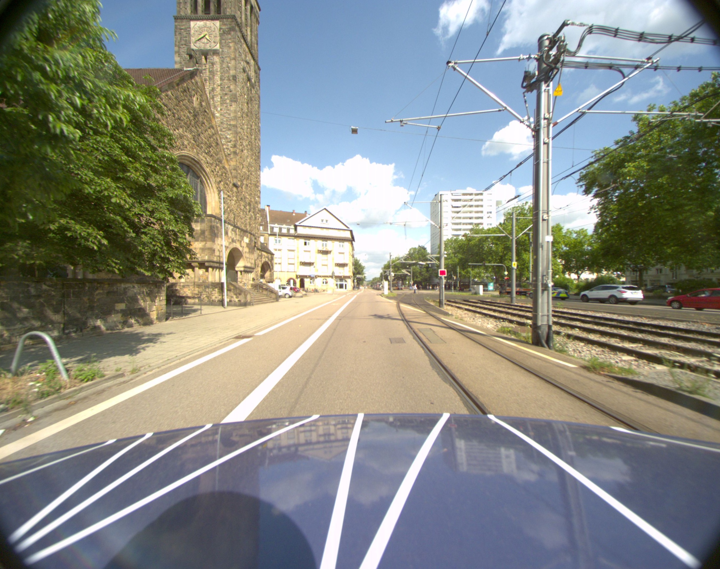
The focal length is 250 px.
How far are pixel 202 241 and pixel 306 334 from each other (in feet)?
48.7

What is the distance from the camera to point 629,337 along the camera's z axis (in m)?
8.43

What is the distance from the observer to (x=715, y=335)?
27.9ft

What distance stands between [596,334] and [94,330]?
637 inches

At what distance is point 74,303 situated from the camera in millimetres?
7308

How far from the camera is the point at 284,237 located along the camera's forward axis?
68.0m

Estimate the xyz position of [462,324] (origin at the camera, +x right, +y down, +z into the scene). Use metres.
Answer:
(4.23, 1.53, 10.55)

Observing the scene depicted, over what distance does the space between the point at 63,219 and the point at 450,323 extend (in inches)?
475

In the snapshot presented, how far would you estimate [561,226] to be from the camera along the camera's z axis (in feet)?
206

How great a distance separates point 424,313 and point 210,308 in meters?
14.7

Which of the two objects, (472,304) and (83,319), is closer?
(83,319)

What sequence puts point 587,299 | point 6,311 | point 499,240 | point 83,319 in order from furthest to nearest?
point 499,240 → point 587,299 → point 83,319 → point 6,311

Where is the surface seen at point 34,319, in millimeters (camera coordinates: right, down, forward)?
(-8352, 818, 6467)

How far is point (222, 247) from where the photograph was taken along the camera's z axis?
20.0 meters

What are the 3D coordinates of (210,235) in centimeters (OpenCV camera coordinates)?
(-1115, -385, 1868)

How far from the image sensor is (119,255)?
8937 millimetres

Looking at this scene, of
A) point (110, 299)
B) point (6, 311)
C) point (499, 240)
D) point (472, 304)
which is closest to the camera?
point (6, 311)

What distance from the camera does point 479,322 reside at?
39.0ft

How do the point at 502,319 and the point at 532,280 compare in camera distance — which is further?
the point at 502,319

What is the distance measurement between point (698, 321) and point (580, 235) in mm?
79785

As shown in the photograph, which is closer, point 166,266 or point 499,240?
point 166,266

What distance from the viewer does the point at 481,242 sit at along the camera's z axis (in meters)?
60.1

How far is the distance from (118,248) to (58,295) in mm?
2974
